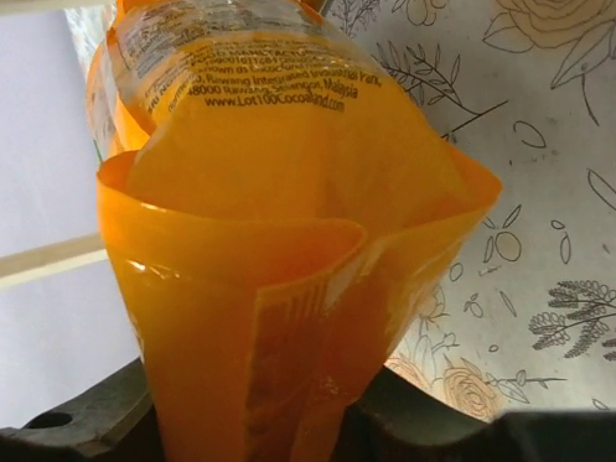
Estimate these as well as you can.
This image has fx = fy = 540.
### Give me the depth of point column 164, row 413. In m, please. A rough figure will do.
0.08

### How far away does point column 265, row 155 sit from the point where this was shot? In m, please. A rough figure will do.
0.08

### How far is it from point column 164, row 413 over to point column 265, row 155? In m, please. A rough figure will do.
0.04

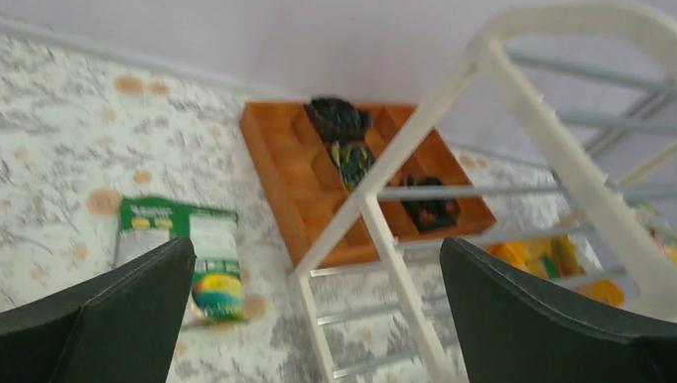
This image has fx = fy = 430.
### Give me the depth of point column 642, row 169. In m, please. A rough figure will do.
0.58

### How far away does point column 495, row 61 sit from the point where this was shot? In m, please. A rough figure will do.
0.25

### How far is it from point column 8, row 252 over to point column 495, row 61? In m, please. A rough figure will do.
0.46

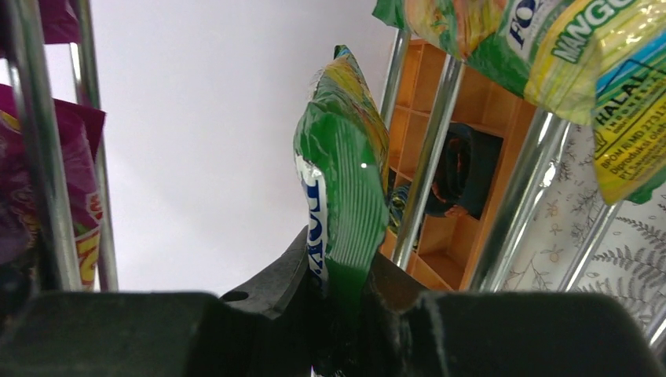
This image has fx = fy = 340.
### Give me the depth of point column 453, row 237. In m, please. A rough figure will do.
0.42

### How far away does point column 392, row 71 sit from the point where this was shot? In m, please. A rough figure will do.
0.21

### How far is it from point column 473, row 63 over to point column 392, row 71? In m, please. A rough figure will do.
0.10

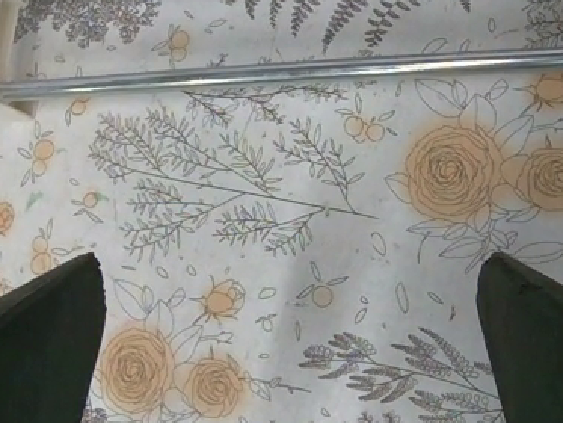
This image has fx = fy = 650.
### Give me the depth of point column 65, row 420. In m, please. A rough figure will do.
0.13

### How far away does point column 430, row 289 sit from the point where this was shot? In m, please. A rough figure will do.
0.27

### How far is it from point column 307, row 6 over to point column 65, row 420? In m, please. A rough figure will do.
0.24

